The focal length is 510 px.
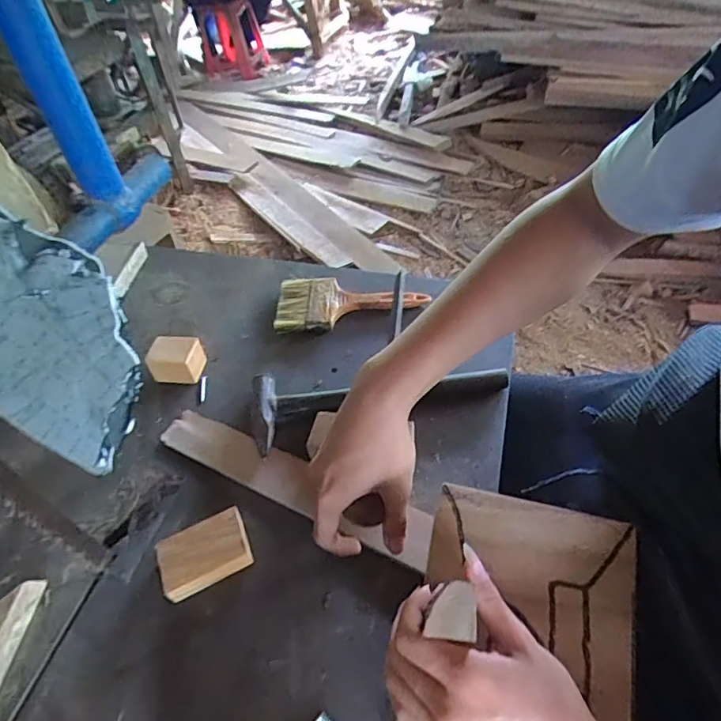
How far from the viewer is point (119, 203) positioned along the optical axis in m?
0.394

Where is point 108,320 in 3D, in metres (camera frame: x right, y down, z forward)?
(-0.163, -0.026, 0.329)

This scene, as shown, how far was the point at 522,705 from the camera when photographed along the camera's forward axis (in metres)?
0.292

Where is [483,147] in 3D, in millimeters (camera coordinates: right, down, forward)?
(558, -968, 2314)

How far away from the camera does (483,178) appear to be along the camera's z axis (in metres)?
2.258

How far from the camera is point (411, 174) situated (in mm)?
2266

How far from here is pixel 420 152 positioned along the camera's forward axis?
7.799ft

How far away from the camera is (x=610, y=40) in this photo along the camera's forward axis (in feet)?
6.257

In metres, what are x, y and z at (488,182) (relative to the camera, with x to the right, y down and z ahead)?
(0.565, -0.784, 2.241)

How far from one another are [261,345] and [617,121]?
227.0 cm

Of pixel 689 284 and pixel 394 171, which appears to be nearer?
pixel 689 284

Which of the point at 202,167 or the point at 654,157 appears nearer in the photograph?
the point at 654,157

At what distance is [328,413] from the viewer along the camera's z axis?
504 millimetres

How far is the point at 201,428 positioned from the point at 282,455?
0.324 ft

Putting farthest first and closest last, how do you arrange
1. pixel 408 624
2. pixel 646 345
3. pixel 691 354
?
pixel 646 345, pixel 691 354, pixel 408 624

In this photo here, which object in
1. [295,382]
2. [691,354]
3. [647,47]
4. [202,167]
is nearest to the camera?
[691,354]

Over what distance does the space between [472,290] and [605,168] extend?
12.7 cm

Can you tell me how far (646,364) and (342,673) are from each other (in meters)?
1.476

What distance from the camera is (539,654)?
31.5 cm

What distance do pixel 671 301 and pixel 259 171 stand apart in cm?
181.3

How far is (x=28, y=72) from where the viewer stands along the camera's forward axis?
0.334m

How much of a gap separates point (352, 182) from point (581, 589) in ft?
7.097

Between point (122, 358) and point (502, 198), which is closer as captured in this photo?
point (122, 358)
